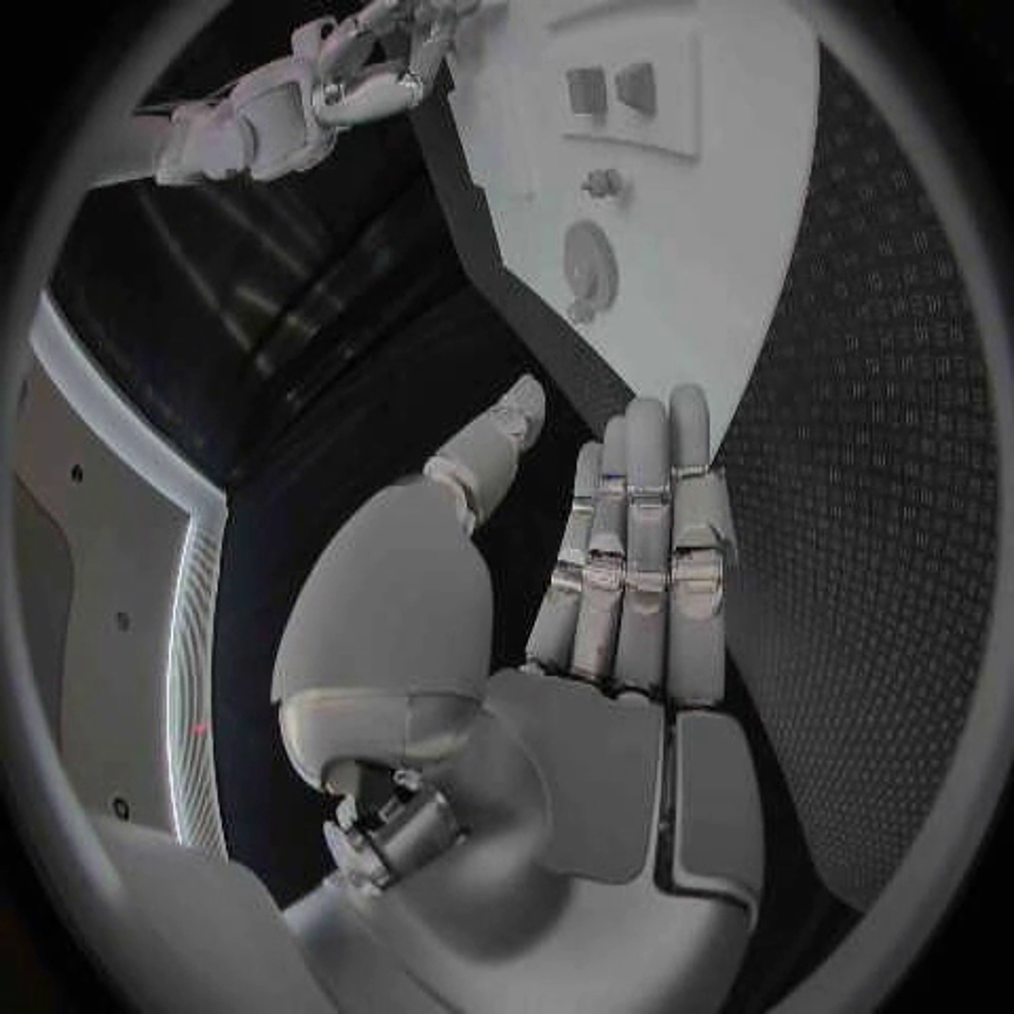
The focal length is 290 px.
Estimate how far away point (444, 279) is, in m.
1.31
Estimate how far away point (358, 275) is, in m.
1.17
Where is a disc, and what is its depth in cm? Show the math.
Position in the image: (590, 267)
Edge pixels: (591, 222), (591, 309)
Apparent span = 309 - 222 = 87 px
True span ≈ 5.2 cm
Depth = focal length · true span / apparent span = 290 · 5.2 / 87 = 17.3 cm
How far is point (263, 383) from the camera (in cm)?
127.8
